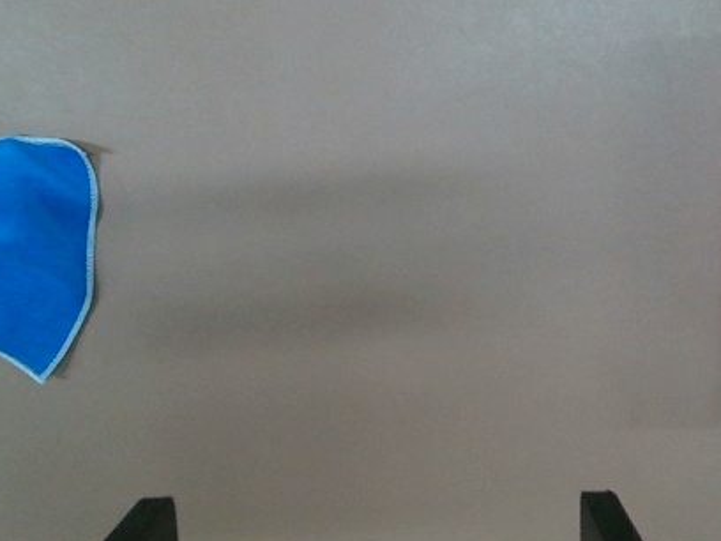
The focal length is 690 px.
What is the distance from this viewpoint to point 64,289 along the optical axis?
0.629m

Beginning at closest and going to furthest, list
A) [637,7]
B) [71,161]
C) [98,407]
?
1. [637,7]
2. [71,161]
3. [98,407]

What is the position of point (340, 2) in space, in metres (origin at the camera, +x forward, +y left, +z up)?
(0.538, 0.015, 0.212)

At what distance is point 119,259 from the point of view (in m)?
0.623

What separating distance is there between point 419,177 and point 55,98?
31.1 centimetres

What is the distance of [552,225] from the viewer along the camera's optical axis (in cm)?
56.0

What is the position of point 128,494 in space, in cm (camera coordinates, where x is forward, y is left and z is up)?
(68.6, 22.2, -21.5)

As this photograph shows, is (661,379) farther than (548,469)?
No

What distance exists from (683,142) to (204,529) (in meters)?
0.565

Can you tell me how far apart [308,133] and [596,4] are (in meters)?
0.251

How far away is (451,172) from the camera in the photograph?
0.560 m

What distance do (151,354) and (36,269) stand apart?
0.121m

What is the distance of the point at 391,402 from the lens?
62.2 cm

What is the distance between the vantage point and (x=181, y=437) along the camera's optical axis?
0.661 metres

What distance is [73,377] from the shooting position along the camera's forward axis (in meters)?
0.661

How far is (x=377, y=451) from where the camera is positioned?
637mm

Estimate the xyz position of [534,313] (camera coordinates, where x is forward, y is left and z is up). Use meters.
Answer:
(0.582, -0.151, -0.037)

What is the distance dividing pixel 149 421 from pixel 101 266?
0.152m

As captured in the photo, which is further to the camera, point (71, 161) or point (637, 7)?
point (71, 161)

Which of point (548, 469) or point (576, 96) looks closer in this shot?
point (576, 96)

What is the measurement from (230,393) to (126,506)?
0.165 meters

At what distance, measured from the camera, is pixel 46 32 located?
57.8 cm

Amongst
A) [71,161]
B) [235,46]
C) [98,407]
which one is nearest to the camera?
[235,46]
